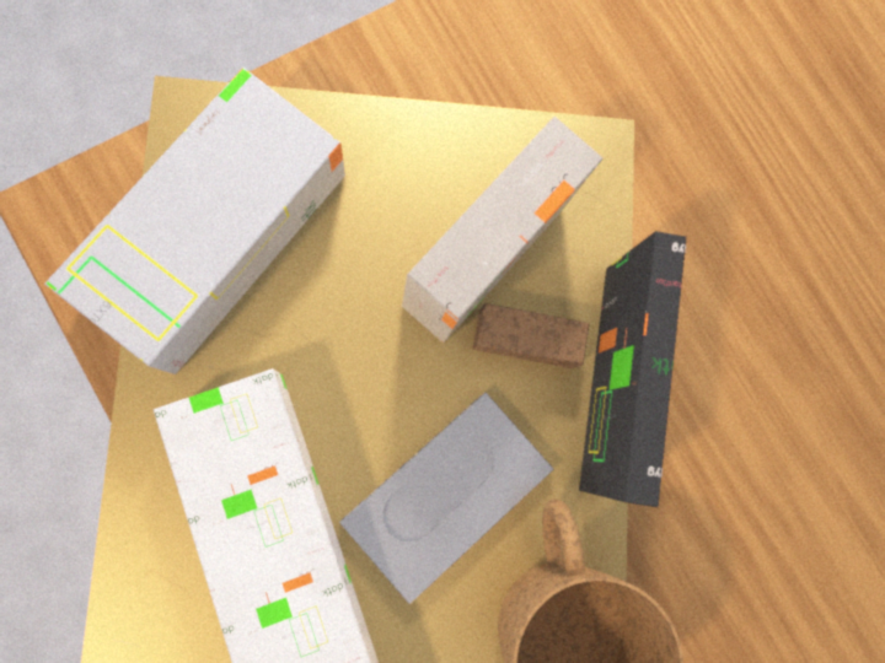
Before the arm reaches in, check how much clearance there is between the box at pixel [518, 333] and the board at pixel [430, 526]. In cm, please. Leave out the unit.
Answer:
2.5
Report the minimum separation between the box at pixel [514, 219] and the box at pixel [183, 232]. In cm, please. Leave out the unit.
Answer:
8.0
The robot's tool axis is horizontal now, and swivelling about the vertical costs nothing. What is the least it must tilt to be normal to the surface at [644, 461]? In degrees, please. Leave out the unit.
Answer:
90
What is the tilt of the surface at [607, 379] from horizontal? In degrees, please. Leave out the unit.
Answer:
90
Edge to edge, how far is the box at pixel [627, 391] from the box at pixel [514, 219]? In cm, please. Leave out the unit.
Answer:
4.6
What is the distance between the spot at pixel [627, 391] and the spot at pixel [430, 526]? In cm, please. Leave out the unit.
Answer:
14.1
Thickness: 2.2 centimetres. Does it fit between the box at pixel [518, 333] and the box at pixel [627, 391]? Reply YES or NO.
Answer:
NO
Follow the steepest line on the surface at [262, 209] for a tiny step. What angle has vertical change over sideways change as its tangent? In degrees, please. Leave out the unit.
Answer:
0
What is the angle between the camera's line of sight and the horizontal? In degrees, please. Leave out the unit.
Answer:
80
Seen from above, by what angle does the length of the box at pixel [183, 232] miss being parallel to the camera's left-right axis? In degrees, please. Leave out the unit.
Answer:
52
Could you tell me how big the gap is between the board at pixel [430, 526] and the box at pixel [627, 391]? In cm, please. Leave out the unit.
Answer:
1.9
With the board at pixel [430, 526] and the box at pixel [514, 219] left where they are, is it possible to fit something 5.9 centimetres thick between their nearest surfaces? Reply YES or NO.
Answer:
NO
